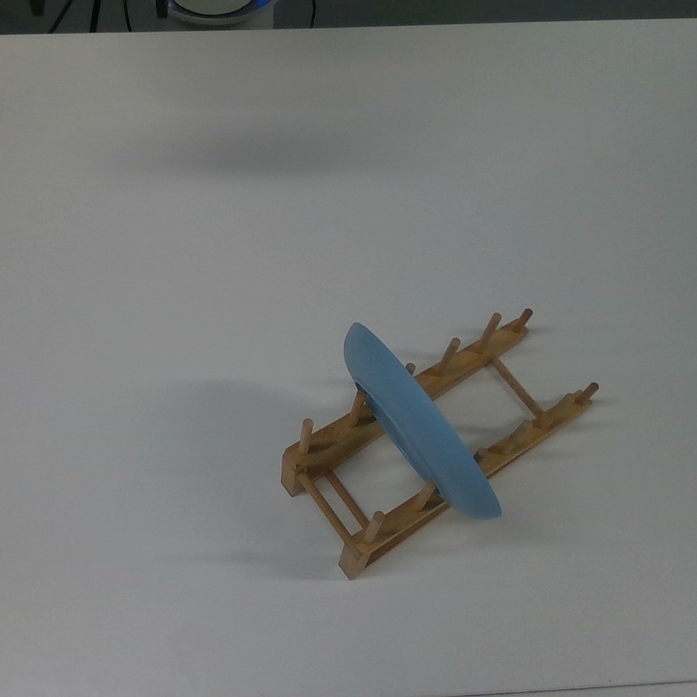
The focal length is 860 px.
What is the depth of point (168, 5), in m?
0.637
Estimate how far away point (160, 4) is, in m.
0.632
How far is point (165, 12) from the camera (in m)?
0.639
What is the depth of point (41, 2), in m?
0.644
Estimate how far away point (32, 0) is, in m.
0.629
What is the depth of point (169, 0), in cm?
63.4
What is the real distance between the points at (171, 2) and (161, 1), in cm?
0.9
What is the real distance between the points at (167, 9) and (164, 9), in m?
0.006
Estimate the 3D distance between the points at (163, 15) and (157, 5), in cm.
0.9
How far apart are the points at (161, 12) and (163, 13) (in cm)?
0.2
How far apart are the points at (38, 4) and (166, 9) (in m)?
0.094
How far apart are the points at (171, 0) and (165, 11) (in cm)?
1.0
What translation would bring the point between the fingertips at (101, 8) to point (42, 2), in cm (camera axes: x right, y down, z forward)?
-4.3, -0.3, -0.4
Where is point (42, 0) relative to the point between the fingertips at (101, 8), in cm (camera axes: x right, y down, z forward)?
-4.3, -0.4, -0.4
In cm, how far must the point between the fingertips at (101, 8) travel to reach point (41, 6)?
4.4
